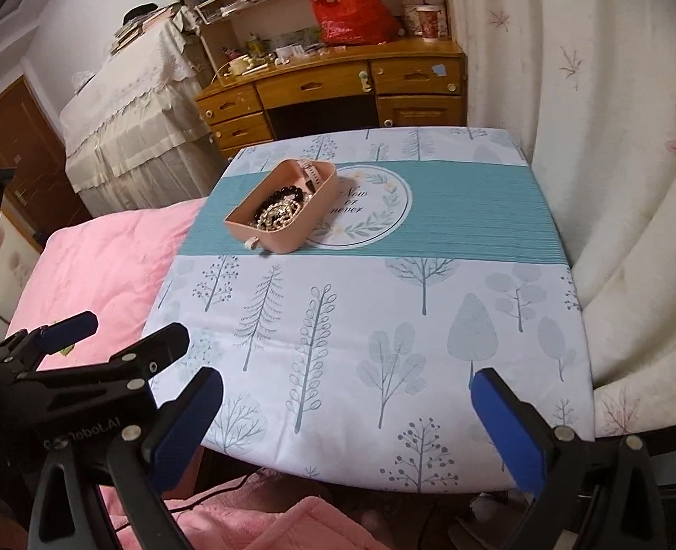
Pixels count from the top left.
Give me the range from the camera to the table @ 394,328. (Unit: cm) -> 33.5 centimetres.
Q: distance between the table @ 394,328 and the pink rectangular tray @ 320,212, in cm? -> 22.4 centimetres.
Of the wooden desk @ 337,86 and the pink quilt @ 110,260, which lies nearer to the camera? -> The pink quilt.
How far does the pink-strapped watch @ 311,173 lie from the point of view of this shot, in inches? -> 18.3 inches.
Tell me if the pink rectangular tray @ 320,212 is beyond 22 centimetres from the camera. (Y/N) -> Y.
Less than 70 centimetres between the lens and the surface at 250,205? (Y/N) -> Y.
